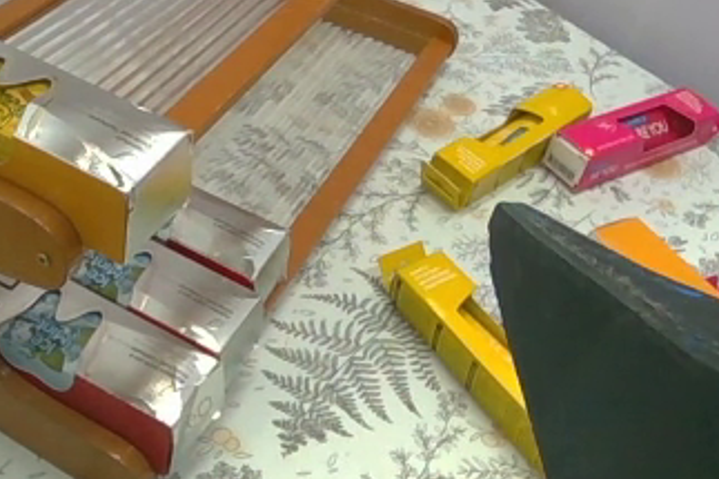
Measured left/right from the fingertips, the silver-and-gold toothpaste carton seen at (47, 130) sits 7.5cm to the left.
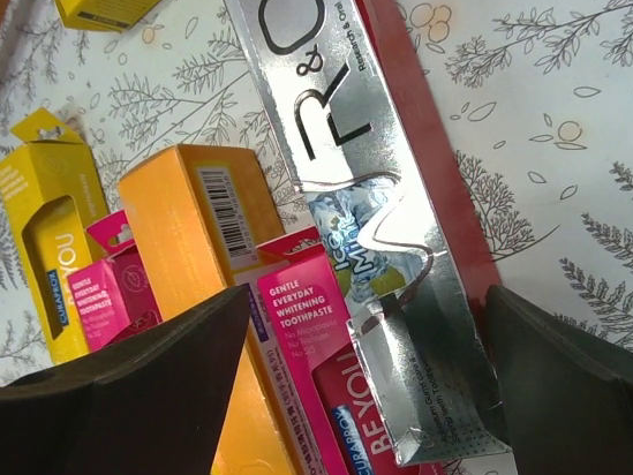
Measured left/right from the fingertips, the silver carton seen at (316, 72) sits 1.6cm to the left.
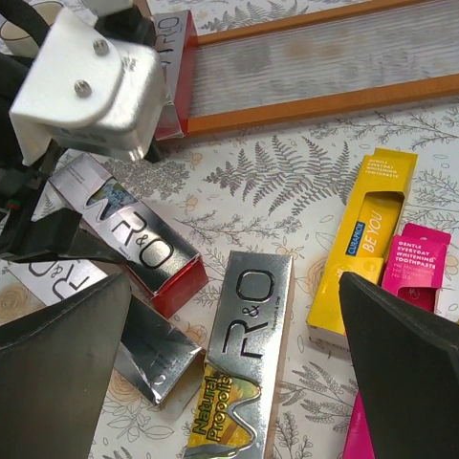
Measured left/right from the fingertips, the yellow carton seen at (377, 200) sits 11.2cm to the right.
